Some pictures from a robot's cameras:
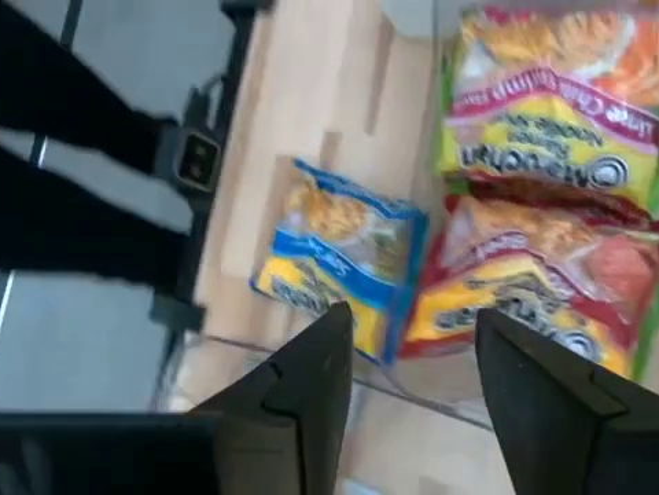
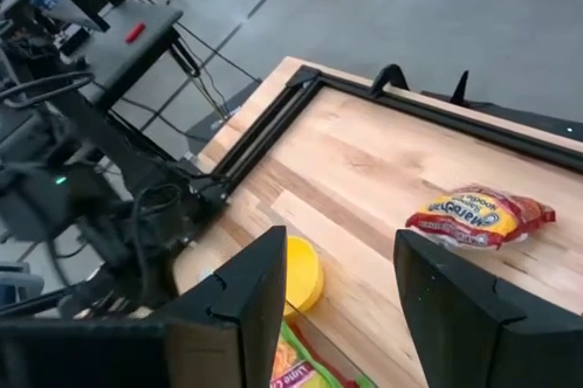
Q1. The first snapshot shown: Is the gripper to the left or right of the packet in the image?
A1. left

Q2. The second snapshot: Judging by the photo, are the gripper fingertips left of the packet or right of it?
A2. left

